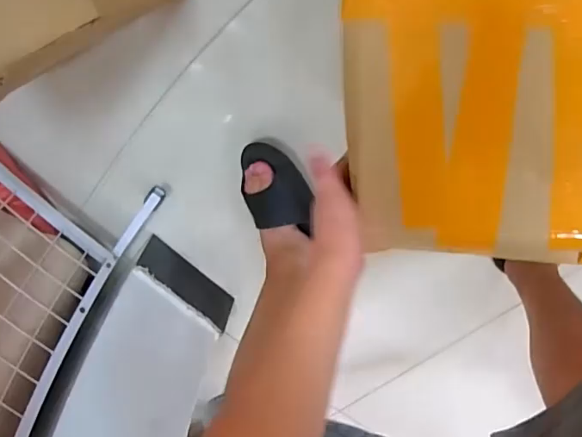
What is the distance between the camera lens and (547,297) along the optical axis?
2.467 ft

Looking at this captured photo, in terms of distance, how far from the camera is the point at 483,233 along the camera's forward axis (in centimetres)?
51.9

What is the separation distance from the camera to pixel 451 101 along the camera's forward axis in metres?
0.452

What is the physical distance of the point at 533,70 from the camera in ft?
1.346

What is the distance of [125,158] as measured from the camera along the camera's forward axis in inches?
39.30

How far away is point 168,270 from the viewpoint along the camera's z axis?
105.3cm

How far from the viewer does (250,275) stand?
110.1 centimetres

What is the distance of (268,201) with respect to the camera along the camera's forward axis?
0.916 meters

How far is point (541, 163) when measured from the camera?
45.9 cm

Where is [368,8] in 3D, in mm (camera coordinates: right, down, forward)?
(55, -182, 435)

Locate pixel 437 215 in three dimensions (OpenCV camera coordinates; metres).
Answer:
(0.149, -0.004, 0.530)
